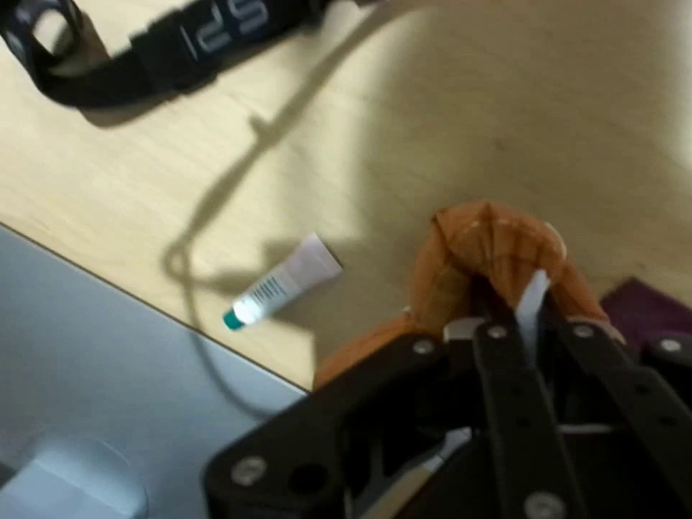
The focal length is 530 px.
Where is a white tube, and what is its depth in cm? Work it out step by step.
Pixel: (289, 280)
Endpoints: (230, 329), (329, 250)
Apparent size = sqrt((329 - 230)^2 + (329 - 250)^2) = 127 px
Real size ≈ 6.9 cm
Distance from the camera = focal length * real size / apparent size = 530 * 6.9 / 127 = 28.8 cm
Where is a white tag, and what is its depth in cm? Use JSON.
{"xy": [530, 295], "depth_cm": 14.7}
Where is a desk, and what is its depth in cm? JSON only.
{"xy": [60, 172], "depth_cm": 28.1}
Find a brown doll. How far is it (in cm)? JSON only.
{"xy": [491, 242], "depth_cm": 15.8}
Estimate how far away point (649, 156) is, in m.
0.240
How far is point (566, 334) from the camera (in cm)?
13.0
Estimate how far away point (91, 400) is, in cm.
31.8
